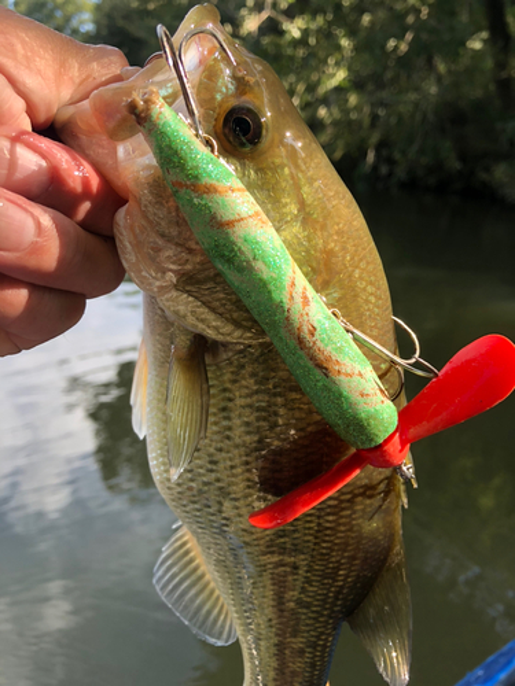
<question>Tell me the actual length of the fishing lure at [268, 277]. I need it in millimeters. A rough figure will do. Answer in JSON.</question>
<answer>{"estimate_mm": 105}</answer>
<question>please estimate depth for the fishing lure at [268, 277]
I need it in millimeters. A rough figure will do. Answer in JSON.</question>
<answer>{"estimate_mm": 220}</answer>
